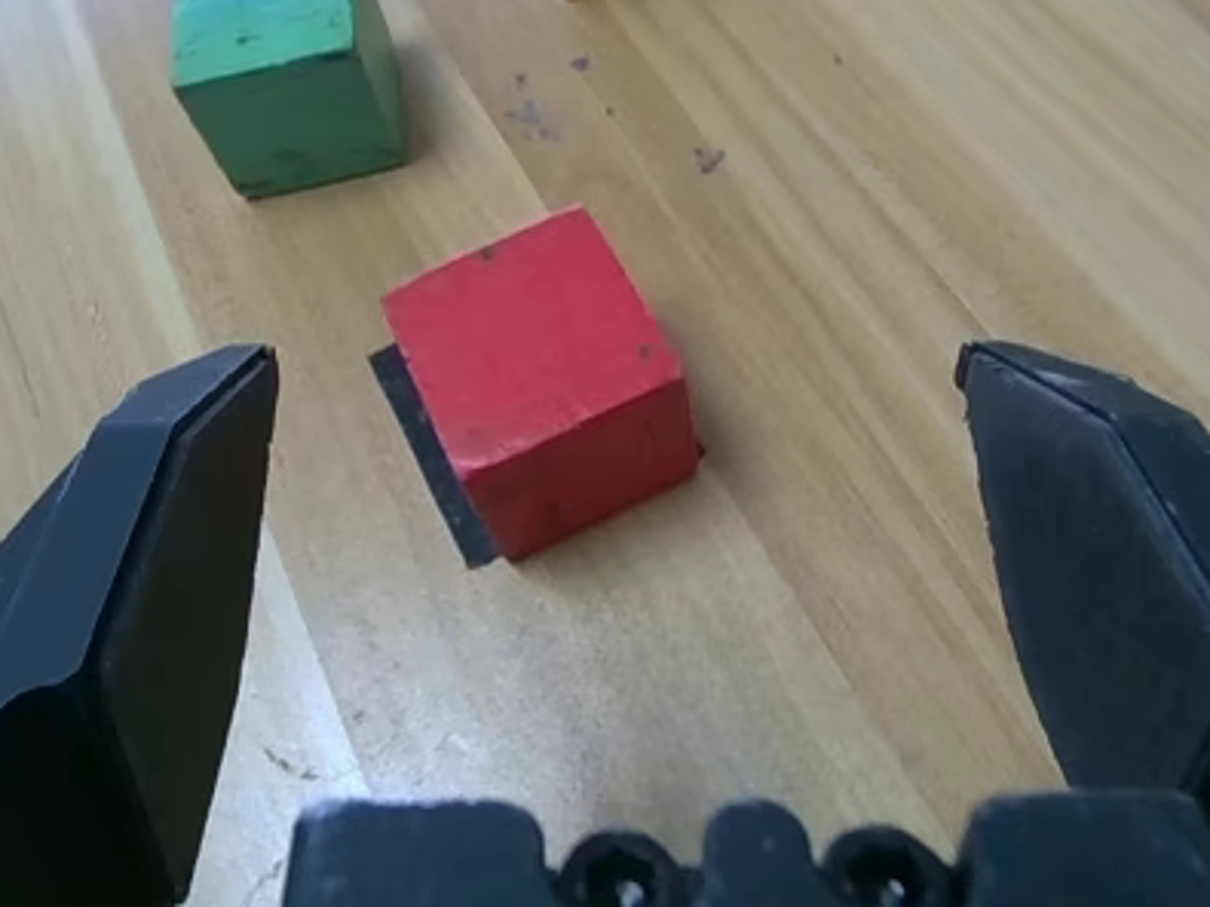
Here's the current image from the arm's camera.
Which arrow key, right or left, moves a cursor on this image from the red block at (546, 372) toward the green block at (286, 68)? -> Left.
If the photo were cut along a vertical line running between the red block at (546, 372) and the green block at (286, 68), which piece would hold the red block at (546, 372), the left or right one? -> Right.
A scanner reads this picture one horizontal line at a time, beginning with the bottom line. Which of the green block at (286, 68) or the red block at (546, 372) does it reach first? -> The red block.
